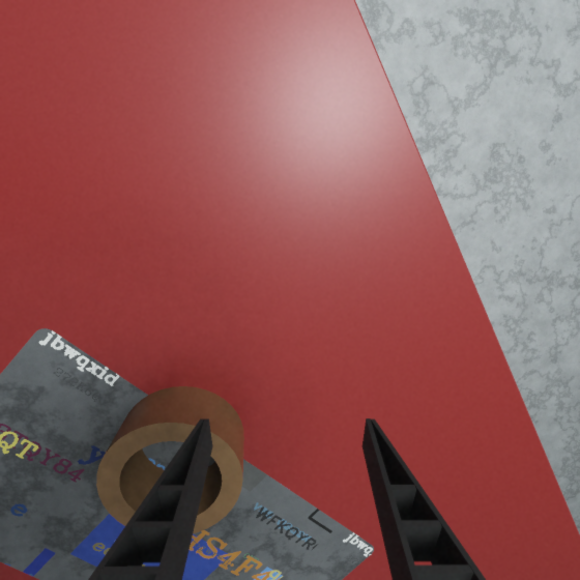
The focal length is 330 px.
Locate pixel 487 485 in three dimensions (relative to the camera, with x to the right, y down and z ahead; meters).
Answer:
(0.213, 0.211, 0.355)

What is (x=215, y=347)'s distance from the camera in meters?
0.278

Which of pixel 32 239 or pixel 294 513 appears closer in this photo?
pixel 32 239

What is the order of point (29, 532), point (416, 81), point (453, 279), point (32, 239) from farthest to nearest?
point (416, 81) > point (29, 532) > point (453, 279) > point (32, 239)

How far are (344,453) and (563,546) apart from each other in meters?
0.322

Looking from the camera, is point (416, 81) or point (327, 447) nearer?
point (327, 447)

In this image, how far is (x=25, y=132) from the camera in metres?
0.222

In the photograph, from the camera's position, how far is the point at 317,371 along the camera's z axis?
0.295 metres

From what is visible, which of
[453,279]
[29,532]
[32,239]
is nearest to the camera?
[32,239]

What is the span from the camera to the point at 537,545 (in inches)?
15.32

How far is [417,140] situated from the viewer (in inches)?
36.84

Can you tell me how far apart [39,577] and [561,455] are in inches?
67.52

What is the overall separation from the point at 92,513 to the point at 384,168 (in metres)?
0.403

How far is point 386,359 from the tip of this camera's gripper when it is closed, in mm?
201

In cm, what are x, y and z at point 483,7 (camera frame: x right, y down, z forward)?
(50.9, -74.4, 86.5)

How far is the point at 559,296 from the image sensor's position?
1.124 meters

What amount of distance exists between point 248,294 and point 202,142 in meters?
0.118

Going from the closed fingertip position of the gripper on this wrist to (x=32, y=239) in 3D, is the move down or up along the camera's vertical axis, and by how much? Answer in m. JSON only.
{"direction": "up", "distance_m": 0.089}

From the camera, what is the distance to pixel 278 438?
0.309 meters

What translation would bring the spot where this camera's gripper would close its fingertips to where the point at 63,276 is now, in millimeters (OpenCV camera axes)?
(-171, -63, 130)

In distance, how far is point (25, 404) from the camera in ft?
0.894

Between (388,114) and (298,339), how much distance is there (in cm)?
19.0

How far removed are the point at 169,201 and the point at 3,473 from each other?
0.282 metres

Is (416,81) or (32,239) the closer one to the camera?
(32,239)

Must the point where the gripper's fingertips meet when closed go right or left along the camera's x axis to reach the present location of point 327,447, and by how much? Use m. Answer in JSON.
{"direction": "right", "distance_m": 0.038}

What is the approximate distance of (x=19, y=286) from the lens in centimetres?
24.8

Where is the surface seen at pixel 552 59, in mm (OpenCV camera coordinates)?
(735, -645, 918)
